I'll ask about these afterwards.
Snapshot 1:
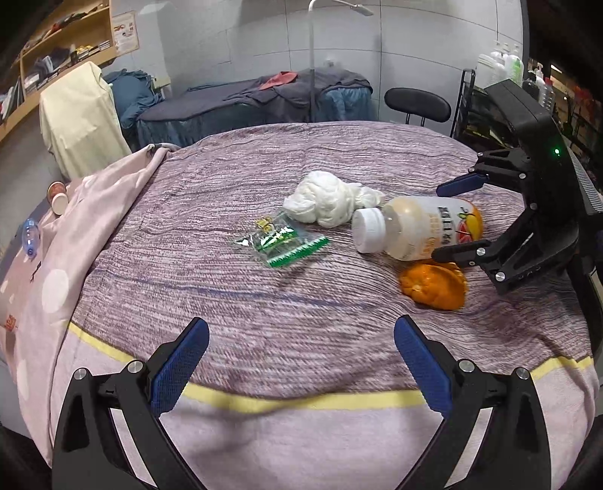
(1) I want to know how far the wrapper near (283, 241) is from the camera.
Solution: About 20.1 cm
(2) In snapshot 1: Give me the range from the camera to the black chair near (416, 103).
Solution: About 77.4 cm
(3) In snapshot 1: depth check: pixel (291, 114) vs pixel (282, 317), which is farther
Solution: Pixel (291, 114)
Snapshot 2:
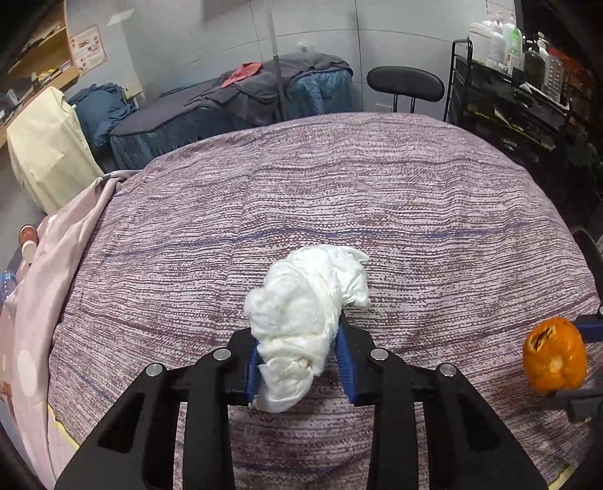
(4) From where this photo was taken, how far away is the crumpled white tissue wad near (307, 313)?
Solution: About 9.5 cm
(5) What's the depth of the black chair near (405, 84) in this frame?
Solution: About 64.9 cm
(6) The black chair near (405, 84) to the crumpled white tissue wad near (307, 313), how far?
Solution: About 95.6 cm
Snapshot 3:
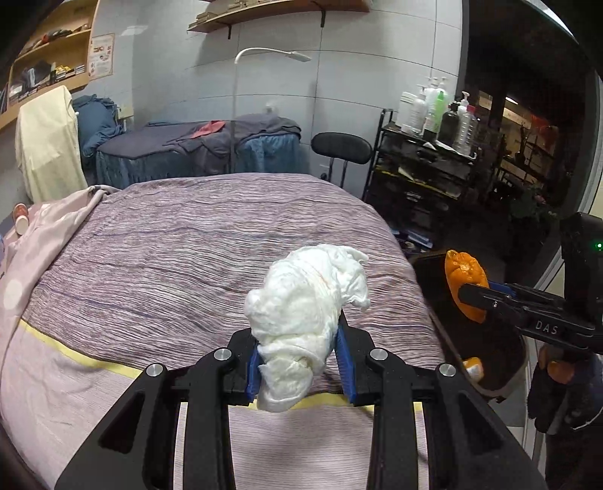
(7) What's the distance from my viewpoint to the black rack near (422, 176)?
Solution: About 66.5 cm
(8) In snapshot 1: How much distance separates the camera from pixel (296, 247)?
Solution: About 19.1 cm
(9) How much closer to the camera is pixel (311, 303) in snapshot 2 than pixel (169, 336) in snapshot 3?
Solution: 9.7 cm
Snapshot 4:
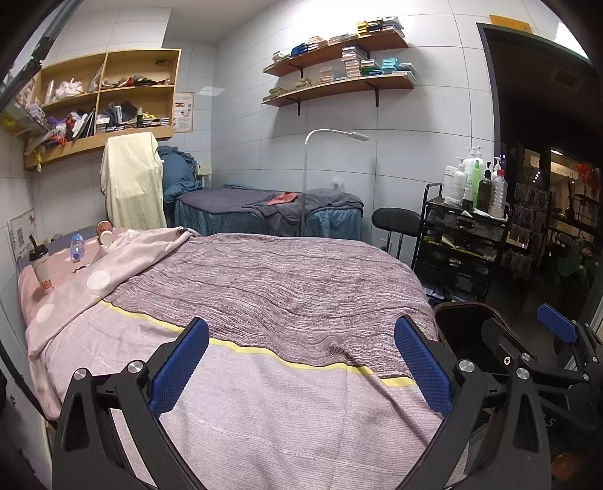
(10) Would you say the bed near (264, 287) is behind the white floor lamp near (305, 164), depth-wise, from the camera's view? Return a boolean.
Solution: False
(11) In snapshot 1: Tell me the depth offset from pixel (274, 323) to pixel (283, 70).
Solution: About 101.8 cm
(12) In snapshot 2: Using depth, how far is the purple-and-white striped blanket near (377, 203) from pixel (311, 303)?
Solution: About 11.5 cm
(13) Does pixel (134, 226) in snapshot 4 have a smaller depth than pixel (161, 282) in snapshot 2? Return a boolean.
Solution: False
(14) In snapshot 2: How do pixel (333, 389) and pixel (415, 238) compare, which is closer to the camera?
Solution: Pixel (333, 389)
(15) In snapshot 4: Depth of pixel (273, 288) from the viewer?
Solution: About 44.6 cm
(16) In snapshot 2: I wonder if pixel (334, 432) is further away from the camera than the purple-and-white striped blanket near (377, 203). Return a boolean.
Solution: False
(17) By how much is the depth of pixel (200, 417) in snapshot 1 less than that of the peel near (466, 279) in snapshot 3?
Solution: 5.6 cm
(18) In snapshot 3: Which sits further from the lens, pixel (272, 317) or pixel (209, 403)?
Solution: Pixel (272, 317)
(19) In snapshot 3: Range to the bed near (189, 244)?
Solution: About 31.1 cm
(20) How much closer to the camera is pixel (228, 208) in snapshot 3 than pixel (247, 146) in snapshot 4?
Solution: 181.8 cm
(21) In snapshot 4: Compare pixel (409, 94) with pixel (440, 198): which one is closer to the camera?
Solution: Pixel (440, 198)
